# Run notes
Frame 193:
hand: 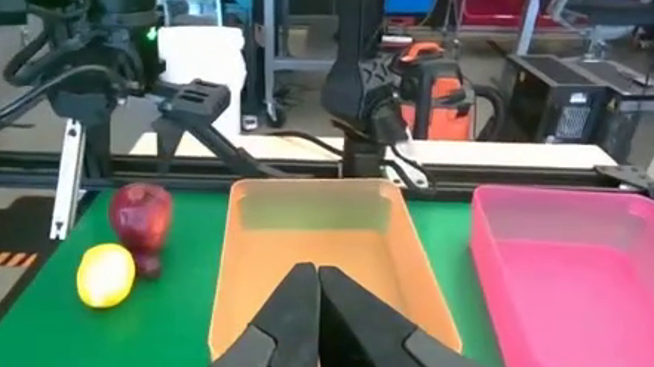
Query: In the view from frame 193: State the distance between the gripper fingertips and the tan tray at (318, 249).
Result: About 0.437 m straight-line.
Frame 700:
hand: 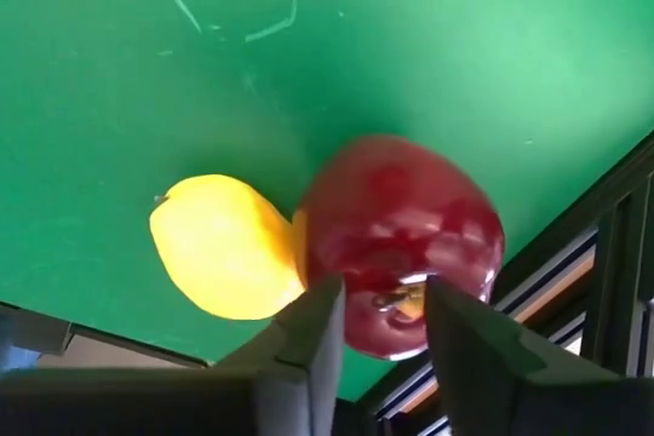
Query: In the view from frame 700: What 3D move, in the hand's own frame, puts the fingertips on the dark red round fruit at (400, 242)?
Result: Approximately 0.003 m to the right, 0.011 m up and 0.006 m forward.
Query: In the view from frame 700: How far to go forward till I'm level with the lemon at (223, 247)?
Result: About 0.038 m along the axis.
